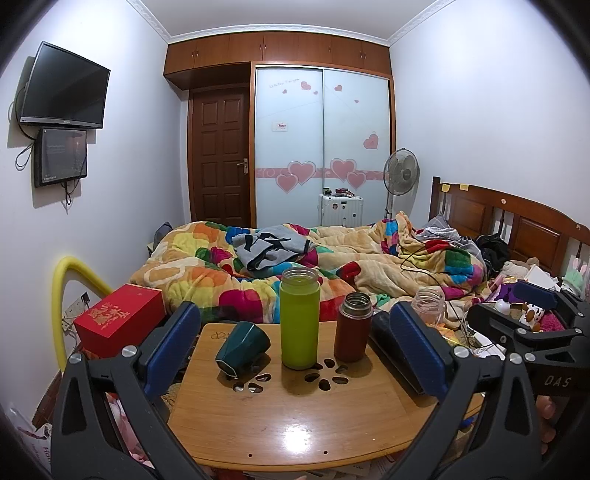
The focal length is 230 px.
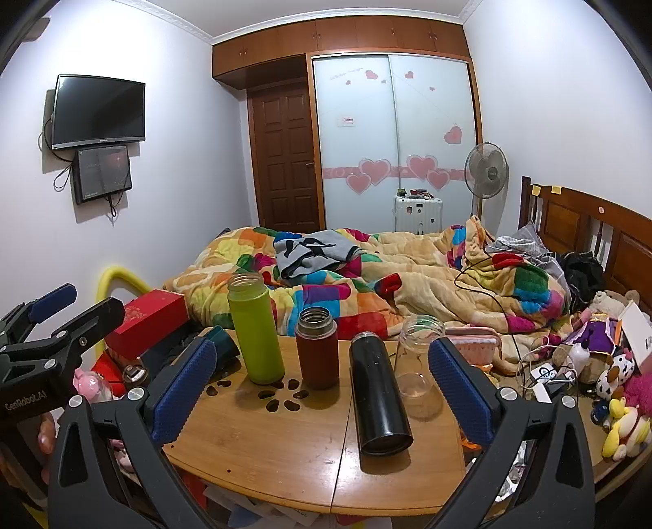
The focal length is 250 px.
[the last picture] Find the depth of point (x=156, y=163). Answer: 1410 mm
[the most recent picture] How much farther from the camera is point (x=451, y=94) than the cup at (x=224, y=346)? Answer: 1239 mm
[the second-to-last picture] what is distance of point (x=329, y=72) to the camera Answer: 1923 mm
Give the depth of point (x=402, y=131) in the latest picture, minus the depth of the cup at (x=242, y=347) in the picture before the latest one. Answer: 1572 mm
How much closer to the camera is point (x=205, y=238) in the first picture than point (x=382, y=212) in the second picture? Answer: 1130 mm
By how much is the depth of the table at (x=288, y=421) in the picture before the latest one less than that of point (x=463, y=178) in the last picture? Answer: 1690 mm
